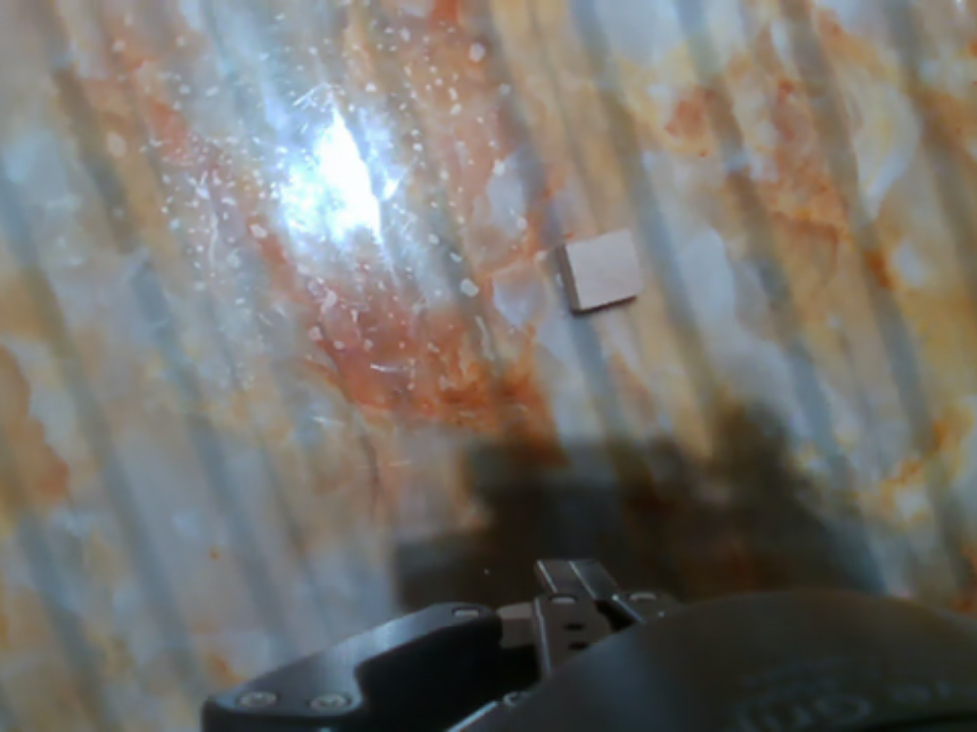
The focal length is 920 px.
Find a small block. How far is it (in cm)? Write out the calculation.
Location: (603, 273)
Opposite edges: (567, 279), (638, 262)
Size in the image = √((638 - 567)² + (279 - 262)²) = 73 px
Real size ≈ 3.1 cm
Distance from the camera = focal length · real size / size in the image = 920 · 3.1 / 73 = 39.1 cm
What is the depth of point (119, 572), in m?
0.429
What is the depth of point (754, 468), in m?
0.433
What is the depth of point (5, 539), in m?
0.426
